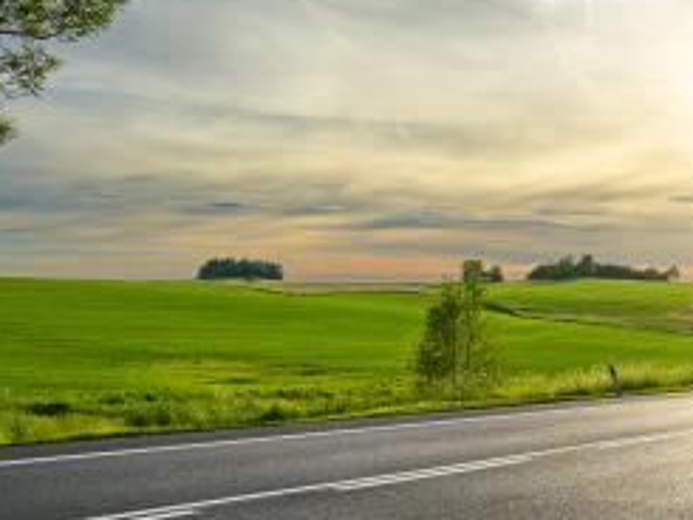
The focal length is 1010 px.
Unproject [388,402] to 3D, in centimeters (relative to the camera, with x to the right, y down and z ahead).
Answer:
(99, 308, 2180)

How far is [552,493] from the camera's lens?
29.1 feet

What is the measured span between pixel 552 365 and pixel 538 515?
4719cm

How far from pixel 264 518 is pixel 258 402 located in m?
12.3

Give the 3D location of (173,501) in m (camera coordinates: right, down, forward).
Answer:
(-1.38, 2.00, 8.60)

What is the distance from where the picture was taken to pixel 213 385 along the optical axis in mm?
40271

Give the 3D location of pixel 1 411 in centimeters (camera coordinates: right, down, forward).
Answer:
(-544, 245, 1718)

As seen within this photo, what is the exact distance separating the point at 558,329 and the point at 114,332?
33.7 metres

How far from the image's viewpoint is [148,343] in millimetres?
57959

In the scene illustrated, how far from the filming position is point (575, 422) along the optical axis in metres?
16.1

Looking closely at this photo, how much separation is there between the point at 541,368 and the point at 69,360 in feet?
76.5

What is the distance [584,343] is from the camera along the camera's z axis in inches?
2635

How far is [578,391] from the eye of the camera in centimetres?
2512

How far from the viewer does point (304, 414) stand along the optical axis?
725 inches

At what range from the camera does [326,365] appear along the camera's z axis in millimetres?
50197

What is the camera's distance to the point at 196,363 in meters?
50.5

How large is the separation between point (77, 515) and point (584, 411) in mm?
12686

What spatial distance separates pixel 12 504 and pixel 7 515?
54 centimetres
